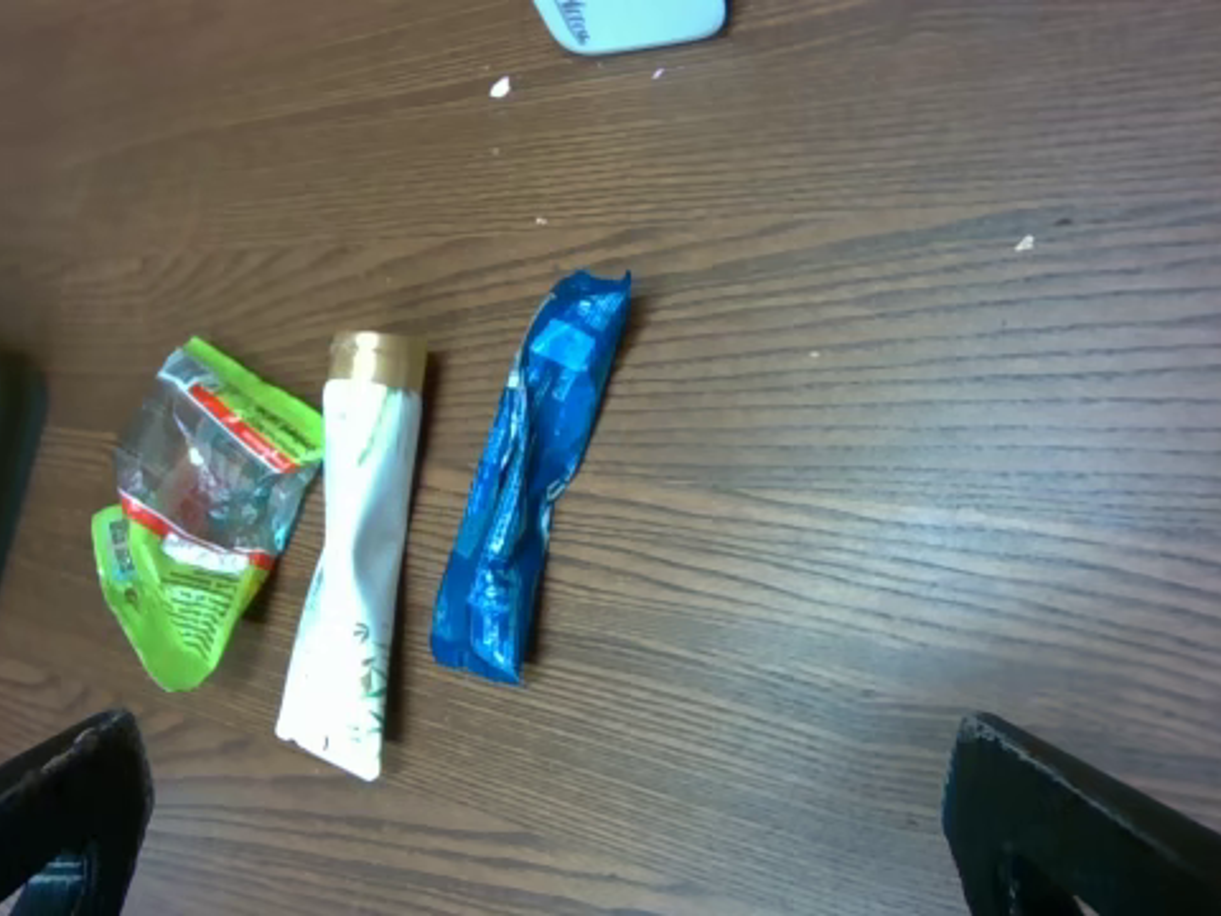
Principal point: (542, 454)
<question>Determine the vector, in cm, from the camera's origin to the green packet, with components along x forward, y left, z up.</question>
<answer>(45.4, 17.7, 0.0)</answer>
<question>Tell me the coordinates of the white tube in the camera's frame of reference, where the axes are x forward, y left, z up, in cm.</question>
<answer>(39.8, 10.1, -12.5)</answer>
